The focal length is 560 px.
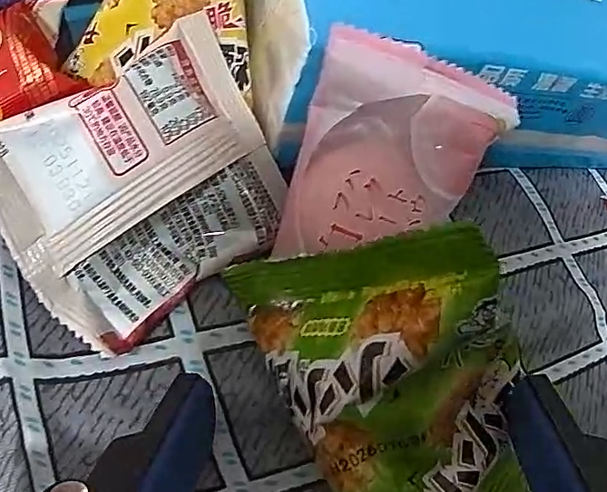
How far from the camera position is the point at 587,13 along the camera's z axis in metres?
0.160

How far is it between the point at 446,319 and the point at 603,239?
0.127m

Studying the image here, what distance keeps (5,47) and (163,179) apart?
6.1 cm

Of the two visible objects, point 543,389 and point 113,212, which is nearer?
point 543,389

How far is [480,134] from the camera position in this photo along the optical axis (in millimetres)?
121

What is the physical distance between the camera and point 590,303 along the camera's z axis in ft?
0.558

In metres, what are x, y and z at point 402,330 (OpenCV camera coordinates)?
(0.018, 0.015, 0.100)

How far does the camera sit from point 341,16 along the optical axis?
12.5cm

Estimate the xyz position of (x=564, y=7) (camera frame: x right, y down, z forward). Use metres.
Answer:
(0.083, -0.078, 0.156)

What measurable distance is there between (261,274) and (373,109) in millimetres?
46

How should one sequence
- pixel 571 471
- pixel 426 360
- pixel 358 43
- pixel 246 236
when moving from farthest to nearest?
pixel 246 236
pixel 358 43
pixel 426 360
pixel 571 471

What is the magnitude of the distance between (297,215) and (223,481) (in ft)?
0.216

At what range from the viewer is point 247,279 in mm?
125

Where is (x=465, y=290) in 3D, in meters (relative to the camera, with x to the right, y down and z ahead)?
(0.028, 0.008, 0.095)

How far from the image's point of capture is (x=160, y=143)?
0.126m

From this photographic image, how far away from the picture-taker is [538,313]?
0.533ft

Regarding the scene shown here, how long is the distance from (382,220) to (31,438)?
96mm

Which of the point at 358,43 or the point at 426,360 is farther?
the point at 358,43

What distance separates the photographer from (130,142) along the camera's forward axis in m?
0.124

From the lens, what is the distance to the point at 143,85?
0.125 metres

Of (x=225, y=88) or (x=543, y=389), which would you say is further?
(x=225, y=88)

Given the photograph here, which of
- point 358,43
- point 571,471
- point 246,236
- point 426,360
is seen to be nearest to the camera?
point 571,471

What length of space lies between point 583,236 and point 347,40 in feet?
0.397
